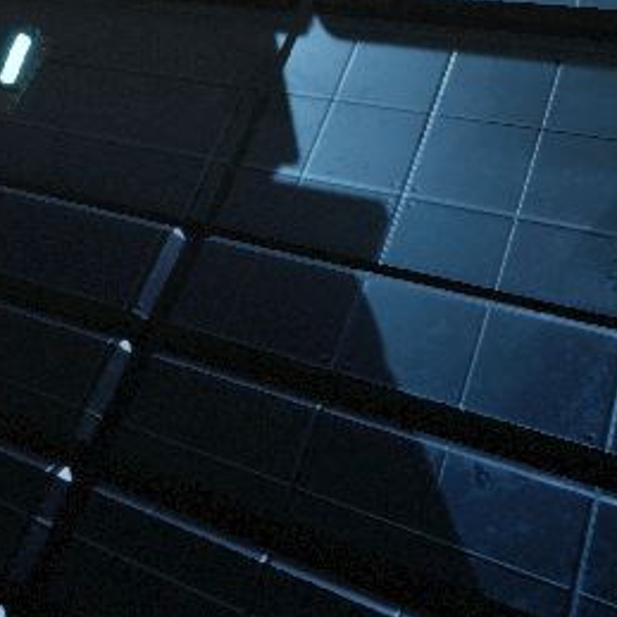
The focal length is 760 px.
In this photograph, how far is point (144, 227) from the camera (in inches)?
217

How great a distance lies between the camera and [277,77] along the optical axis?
650 cm

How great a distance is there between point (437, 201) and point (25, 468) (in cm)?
335

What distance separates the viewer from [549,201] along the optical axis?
18.0ft

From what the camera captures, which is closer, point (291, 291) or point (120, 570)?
point (120, 570)

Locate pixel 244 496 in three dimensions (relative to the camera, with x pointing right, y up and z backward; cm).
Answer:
(-42, -112, -457)

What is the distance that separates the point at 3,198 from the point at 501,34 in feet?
13.4

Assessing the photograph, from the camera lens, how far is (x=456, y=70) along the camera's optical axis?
607 centimetres

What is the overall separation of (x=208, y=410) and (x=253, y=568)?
98 cm

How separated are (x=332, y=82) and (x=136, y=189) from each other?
5.83 ft

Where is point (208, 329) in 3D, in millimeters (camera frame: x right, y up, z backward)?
(-704, -144, -5080)

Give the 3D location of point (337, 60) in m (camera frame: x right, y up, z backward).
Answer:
(0.18, 2.01, -6.26)

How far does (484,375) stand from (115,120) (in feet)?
12.0

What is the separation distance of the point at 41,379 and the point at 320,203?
237 cm

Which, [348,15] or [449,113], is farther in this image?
[348,15]

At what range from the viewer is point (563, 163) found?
18.4 ft

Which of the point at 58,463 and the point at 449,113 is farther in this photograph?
the point at 449,113

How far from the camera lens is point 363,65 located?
6203mm

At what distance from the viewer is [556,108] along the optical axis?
5.80 metres

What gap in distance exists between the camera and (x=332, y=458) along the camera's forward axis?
463 cm

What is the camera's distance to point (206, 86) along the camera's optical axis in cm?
632

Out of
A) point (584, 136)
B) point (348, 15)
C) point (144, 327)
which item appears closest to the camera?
point (144, 327)

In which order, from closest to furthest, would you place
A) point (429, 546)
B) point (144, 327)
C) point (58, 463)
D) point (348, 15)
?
1. point (429, 546)
2. point (58, 463)
3. point (144, 327)
4. point (348, 15)
